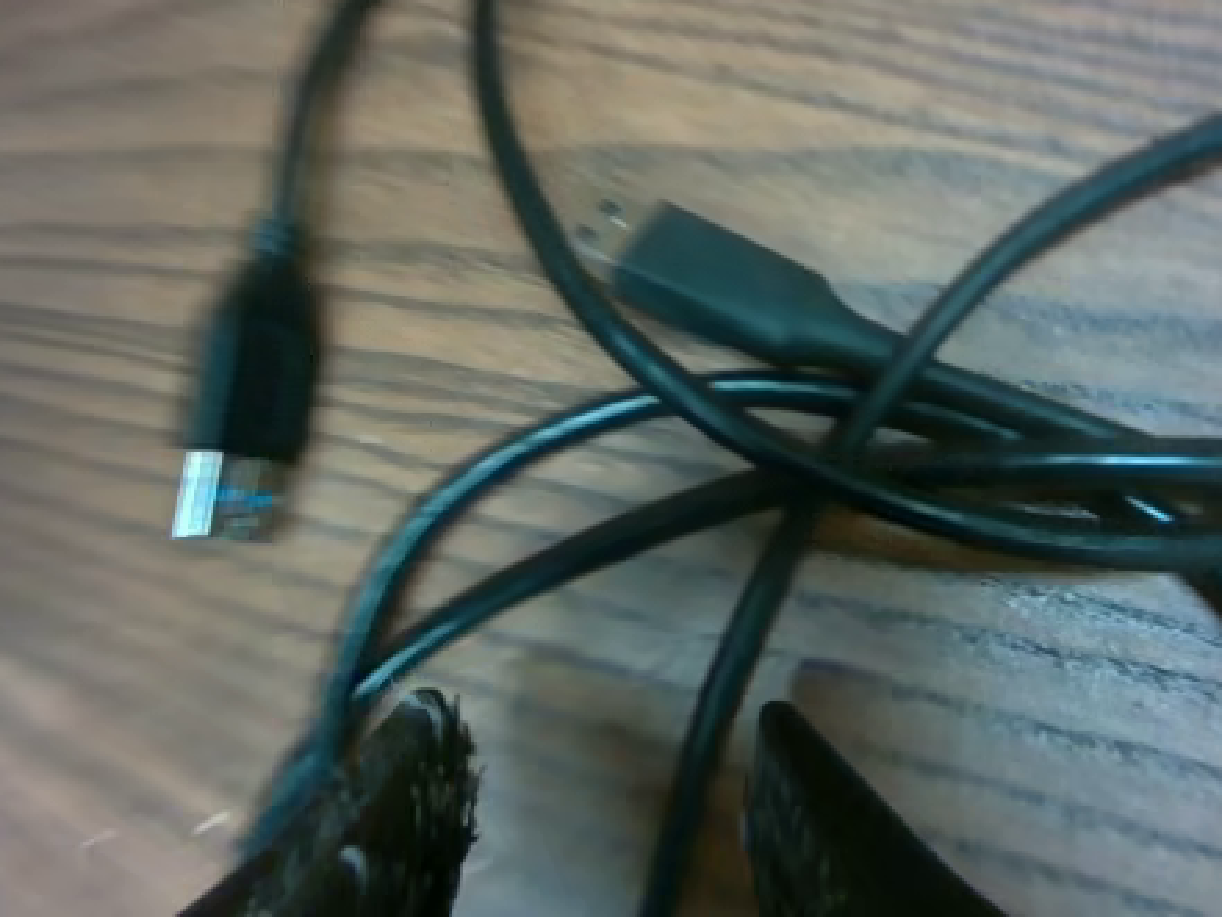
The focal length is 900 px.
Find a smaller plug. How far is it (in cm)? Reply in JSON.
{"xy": [248, 419], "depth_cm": 13.5}
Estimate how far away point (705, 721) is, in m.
0.11
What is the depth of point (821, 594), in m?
0.12
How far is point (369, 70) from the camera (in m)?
0.15
